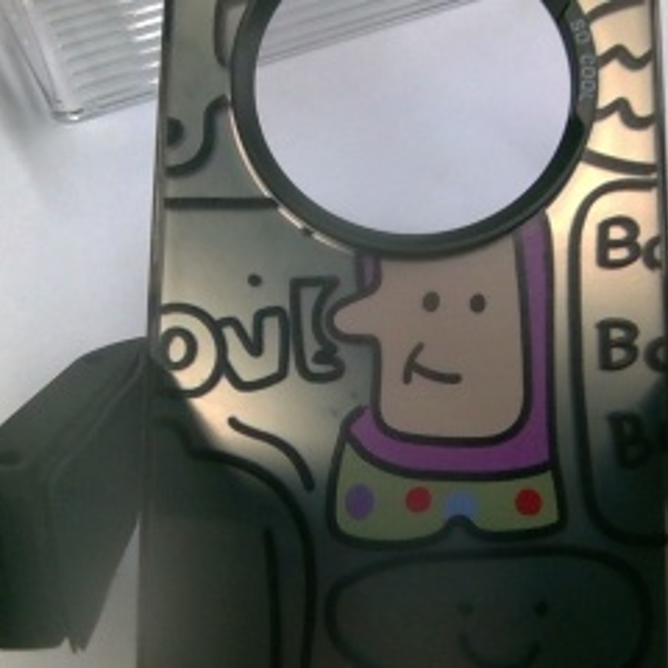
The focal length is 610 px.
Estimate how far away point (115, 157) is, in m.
0.223
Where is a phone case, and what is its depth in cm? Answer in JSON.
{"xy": [407, 513], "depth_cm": 7.5}
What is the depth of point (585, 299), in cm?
7.6
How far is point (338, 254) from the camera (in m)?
0.078
